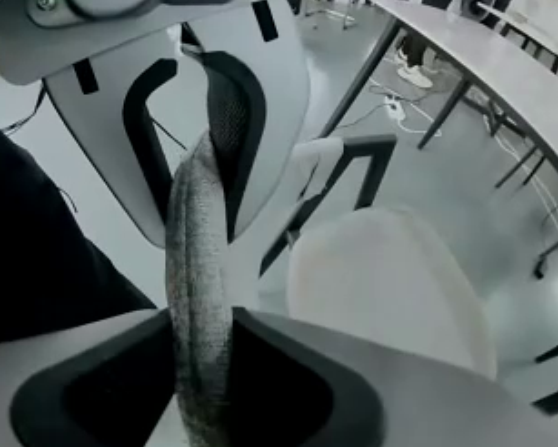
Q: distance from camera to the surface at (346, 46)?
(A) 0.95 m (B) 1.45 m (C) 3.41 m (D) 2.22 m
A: (D) 2.22 m
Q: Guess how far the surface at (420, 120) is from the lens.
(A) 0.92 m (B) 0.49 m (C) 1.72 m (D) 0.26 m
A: (C) 1.72 m
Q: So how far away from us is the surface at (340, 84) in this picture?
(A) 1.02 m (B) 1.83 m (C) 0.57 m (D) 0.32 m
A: (B) 1.83 m
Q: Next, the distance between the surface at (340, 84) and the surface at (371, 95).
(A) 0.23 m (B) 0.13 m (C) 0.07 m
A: (A) 0.23 m
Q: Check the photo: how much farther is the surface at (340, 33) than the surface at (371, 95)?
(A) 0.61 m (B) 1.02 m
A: (A) 0.61 m
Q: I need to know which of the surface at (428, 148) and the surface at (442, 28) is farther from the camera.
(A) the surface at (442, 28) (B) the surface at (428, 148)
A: (B) the surface at (428, 148)
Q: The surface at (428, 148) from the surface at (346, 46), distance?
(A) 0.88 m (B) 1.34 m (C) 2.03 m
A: (B) 1.34 m
